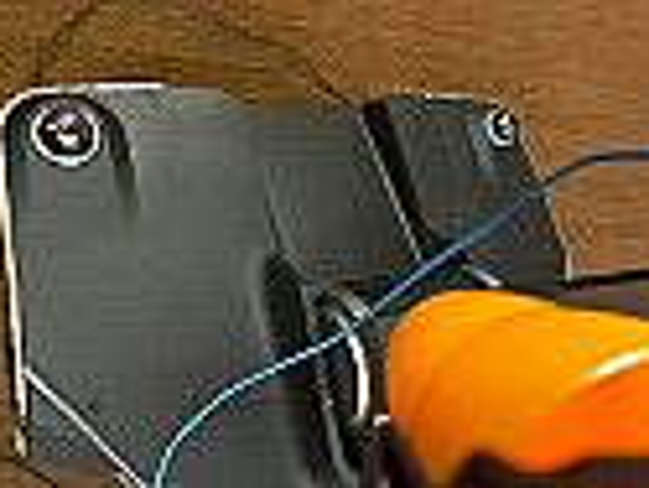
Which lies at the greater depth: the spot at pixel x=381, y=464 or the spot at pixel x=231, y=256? the spot at pixel x=231, y=256
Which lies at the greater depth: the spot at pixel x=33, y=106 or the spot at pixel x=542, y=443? the spot at pixel x=33, y=106
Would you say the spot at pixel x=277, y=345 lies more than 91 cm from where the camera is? no
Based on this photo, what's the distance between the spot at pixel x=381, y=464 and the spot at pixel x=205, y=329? approximately 30.8 cm
